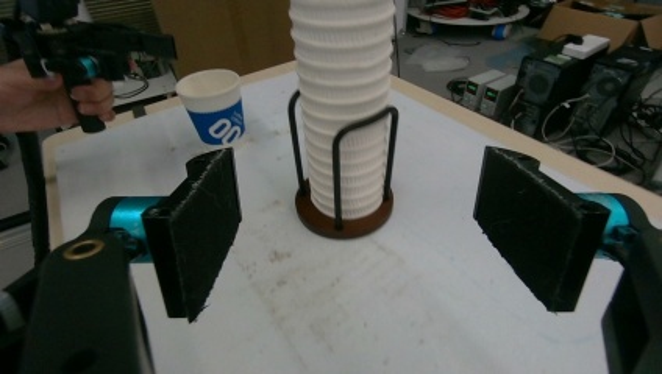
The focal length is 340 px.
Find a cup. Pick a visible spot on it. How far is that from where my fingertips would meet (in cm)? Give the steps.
Where the fingertips would meet: pixel (358, 206), depth ≈ 11.2 cm
Cup: pixel (214, 98), depth ≈ 40.2 cm
Ahead = object depth - fingertip depth = 40.2 - 11.2 = 29.0 cm
Right of the fingertips ≈ -14.7 cm
Down from the fingertips ≈ -11.0 cm
Straight-line distance = sqrt(ahead^2 + right^2 + down^2) = sqrt(29.0^2 + (-14.7)^2 + (-11.0)^2) = 34.3 cm
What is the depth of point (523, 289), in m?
0.29
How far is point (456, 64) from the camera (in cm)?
223.5
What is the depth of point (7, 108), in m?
0.33
